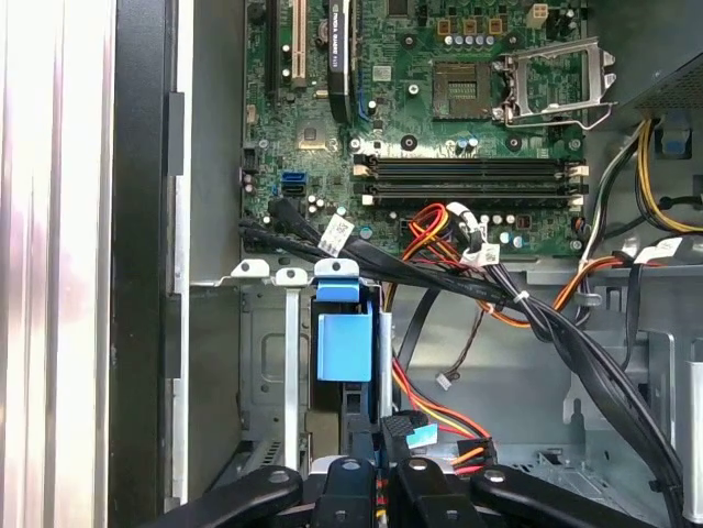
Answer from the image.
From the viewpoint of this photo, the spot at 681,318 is 21.4 centimeters away.
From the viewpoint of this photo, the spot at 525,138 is 31.2 centimeters away.
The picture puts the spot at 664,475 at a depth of 19.0 centimeters.
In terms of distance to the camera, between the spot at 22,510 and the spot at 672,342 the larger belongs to the spot at 22,510.
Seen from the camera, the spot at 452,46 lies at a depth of 31.4 centimeters.
